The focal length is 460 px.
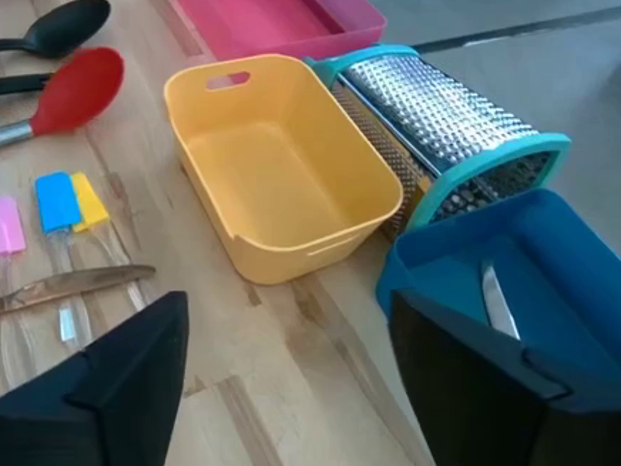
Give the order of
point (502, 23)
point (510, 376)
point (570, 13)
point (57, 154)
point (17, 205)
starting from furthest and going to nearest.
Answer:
point (570, 13) → point (502, 23) → point (57, 154) → point (17, 205) → point (510, 376)

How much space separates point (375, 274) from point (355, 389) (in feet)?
0.355

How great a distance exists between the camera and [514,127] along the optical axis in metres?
0.409

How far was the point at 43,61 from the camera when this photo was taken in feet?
1.575

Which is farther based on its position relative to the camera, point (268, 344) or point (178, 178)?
point (178, 178)

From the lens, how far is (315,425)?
33.6 centimetres

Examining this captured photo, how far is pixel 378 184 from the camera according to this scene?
1.305ft

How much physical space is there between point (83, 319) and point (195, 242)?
0.111 metres

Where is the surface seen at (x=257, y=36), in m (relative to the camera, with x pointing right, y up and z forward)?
(-0.069, 0.251, 0.589)

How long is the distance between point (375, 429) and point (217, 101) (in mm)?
316

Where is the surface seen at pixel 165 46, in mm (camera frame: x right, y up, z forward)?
(-174, 224, 541)

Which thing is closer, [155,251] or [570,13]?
[155,251]

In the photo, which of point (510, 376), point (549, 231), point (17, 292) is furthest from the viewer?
point (549, 231)

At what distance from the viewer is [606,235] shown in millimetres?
1832

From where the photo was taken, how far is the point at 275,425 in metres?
0.329

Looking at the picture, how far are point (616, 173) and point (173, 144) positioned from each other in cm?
212.7

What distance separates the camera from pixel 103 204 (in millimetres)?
395

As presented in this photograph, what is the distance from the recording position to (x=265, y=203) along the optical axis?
437 millimetres

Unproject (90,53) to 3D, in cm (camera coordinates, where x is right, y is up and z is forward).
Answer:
(-20.9, 17.1, 41.9)

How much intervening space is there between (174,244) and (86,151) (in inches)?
5.33

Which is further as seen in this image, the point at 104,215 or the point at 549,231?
the point at 549,231

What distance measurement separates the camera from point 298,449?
0.323m

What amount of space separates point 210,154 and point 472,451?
411 millimetres
